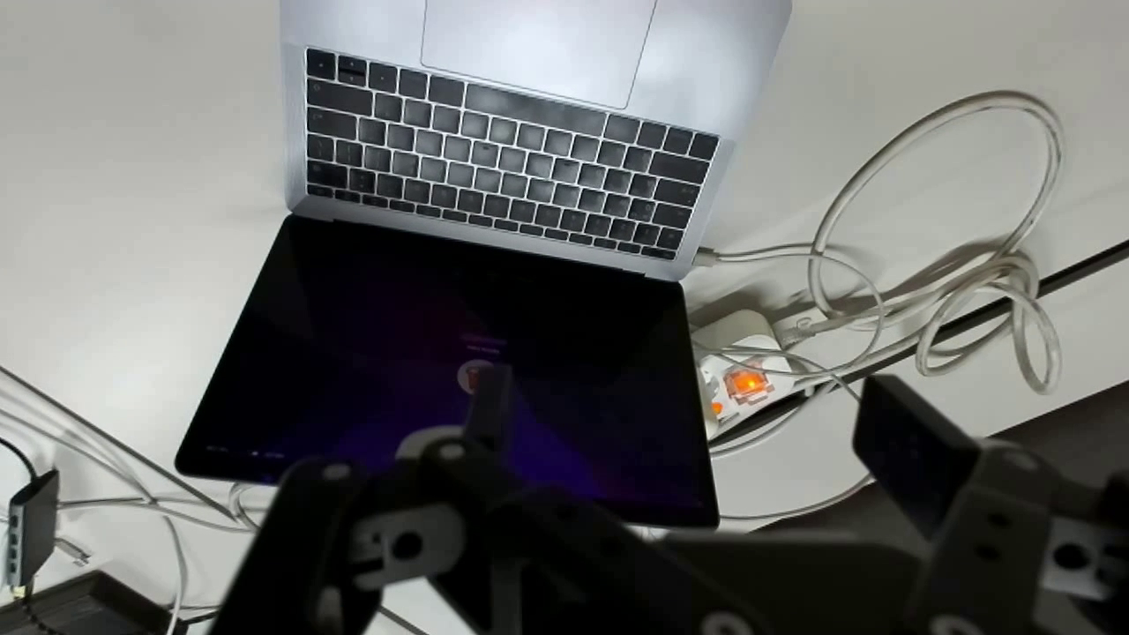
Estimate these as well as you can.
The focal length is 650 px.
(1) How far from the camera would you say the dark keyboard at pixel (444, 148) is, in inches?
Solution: 17.3 in
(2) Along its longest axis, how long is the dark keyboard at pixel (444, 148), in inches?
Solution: 10.8 in
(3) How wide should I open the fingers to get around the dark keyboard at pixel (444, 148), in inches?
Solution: 3.9 in
